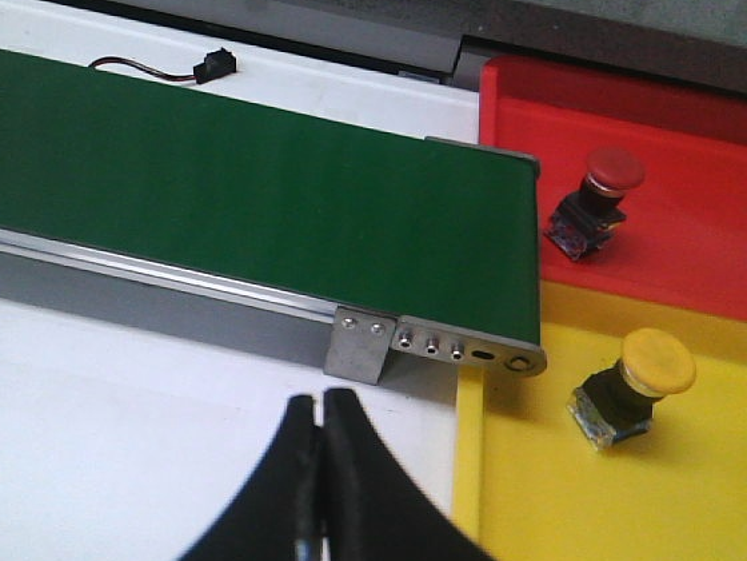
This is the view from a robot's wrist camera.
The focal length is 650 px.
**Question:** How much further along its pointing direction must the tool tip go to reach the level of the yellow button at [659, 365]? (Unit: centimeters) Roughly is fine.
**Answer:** 20 cm

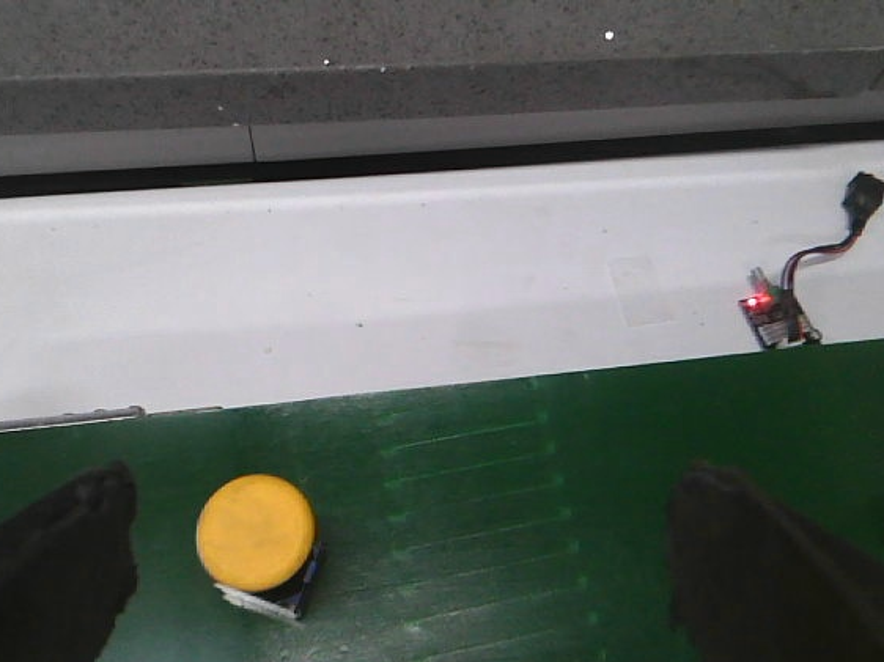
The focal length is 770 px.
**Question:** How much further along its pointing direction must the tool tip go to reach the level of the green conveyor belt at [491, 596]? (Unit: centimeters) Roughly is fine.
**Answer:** 17 cm

